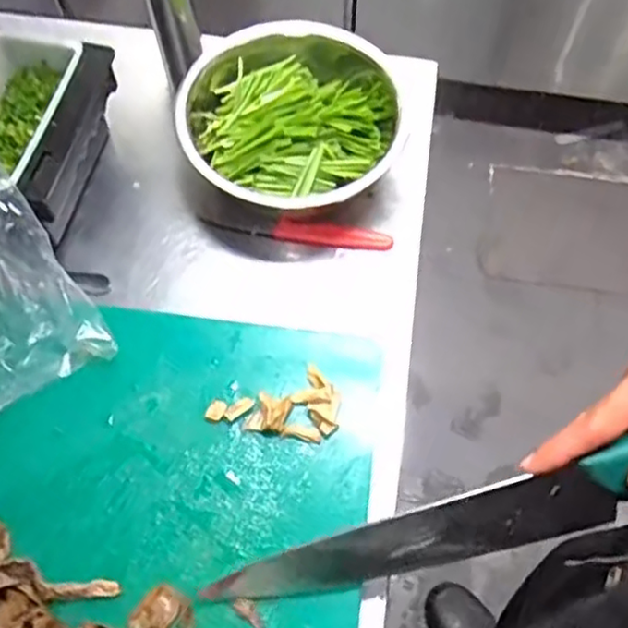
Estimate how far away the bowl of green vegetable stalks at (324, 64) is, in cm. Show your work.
Opposite edges: (173, 115), (405, 115)
Actual span ≈ 18.8 cm
Span in the image = 405 − 173 = 232 px
Focal length ≈ 670 px
Distance = focal length × actual span / span in the image = 670 × 18.8 / 232 = 54.3 cm
